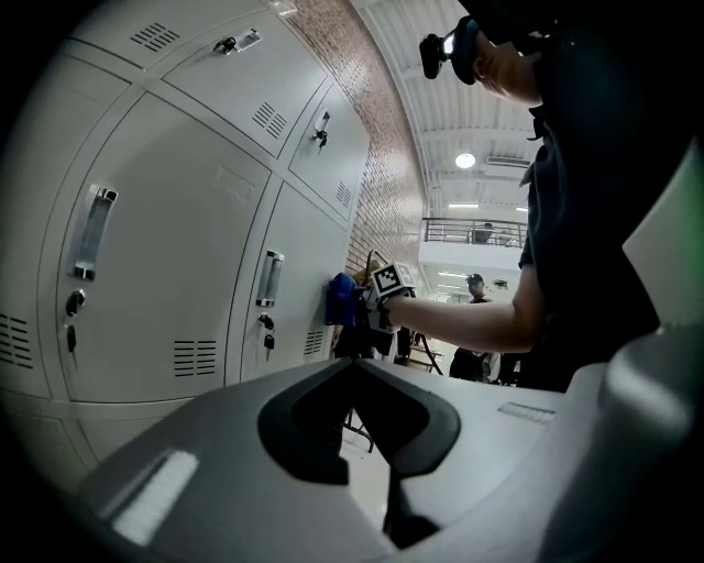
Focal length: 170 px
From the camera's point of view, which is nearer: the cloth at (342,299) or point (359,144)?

the cloth at (342,299)

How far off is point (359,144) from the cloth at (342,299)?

~573 mm

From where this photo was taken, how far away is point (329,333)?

~500 mm

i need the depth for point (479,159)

~3039 mm

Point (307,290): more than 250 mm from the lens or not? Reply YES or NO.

YES

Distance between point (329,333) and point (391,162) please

~2394 mm

